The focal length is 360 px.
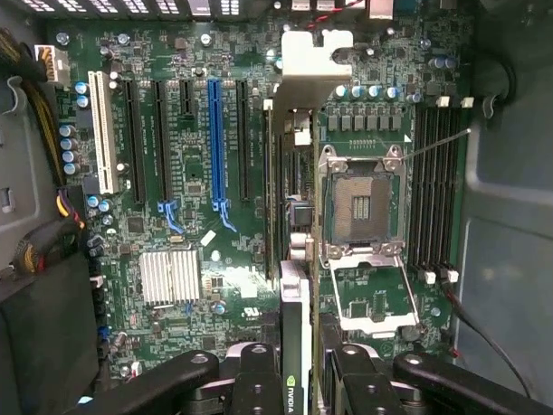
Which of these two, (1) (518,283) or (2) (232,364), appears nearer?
(2) (232,364)

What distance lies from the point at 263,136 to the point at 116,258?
0.497ft

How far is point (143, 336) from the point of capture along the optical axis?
294mm

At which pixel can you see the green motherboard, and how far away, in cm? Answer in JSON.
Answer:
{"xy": [195, 219], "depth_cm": 28.4}

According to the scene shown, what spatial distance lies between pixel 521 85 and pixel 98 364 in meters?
0.368

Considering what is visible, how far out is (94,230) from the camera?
0.909 feet

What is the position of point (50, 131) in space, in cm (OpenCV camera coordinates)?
(-16.1, -5.4, 25.1)

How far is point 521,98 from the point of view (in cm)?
24.4

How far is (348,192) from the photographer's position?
0.292 m

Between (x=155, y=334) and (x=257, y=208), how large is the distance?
0.137m

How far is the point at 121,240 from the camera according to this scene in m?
0.280

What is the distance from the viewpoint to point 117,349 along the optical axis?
0.292 metres

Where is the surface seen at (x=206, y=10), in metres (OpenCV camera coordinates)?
(-0.047, -0.134, 0.243)

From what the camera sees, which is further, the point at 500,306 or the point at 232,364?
the point at 500,306

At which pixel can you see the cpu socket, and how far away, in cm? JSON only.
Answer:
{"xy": [360, 205], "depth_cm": 29.7}

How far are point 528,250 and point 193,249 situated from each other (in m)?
0.243

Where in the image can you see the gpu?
(294,293)

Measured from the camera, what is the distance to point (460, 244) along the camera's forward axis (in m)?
0.310

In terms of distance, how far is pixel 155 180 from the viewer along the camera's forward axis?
0.276 metres

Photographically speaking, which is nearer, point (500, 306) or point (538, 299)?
point (538, 299)
